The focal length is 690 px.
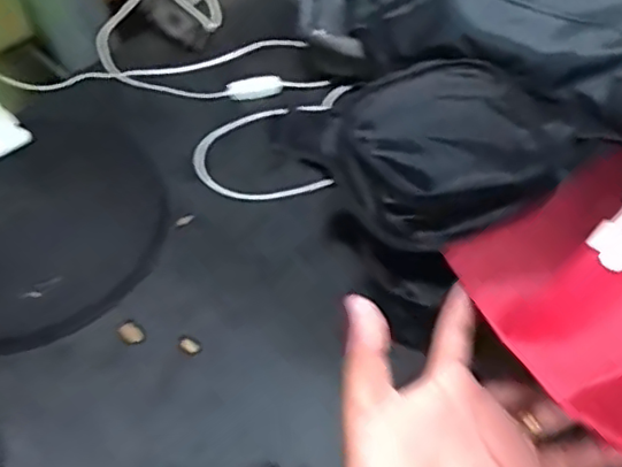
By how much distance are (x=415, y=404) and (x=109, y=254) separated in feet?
1.315

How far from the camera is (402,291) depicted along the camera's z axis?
1.882 feet

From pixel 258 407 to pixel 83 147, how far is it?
386mm

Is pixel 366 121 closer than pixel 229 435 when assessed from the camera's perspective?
No

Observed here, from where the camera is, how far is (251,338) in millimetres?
607

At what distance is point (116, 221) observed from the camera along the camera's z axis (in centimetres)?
68.6

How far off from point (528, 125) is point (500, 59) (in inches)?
5.08

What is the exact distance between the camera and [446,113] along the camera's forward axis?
24.87 inches

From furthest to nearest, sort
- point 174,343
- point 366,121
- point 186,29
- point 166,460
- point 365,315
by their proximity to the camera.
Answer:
1. point 186,29
2. point 366,121
3. point 174,343
4. point 166,460
5. point 365,315

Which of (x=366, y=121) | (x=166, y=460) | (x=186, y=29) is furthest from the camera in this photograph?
(x=186, y=29)

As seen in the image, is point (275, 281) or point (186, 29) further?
point (186, 29)

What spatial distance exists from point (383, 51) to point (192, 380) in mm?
396

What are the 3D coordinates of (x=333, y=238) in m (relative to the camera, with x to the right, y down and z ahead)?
(0.022, 0.005, 0.676)

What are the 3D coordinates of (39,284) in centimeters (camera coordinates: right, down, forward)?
(-24.7, 4.7, 63.4)

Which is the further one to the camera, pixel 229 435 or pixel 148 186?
pixel 148 186

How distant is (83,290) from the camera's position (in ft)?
2.066

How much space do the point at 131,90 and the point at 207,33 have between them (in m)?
0.135

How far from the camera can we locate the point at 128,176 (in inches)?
28.90

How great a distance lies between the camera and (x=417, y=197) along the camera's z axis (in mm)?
547

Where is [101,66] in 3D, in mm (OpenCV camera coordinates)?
(-276, -220, 919)

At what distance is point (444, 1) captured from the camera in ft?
2.272

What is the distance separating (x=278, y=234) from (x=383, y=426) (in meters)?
0.376

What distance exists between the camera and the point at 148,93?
0.864 m
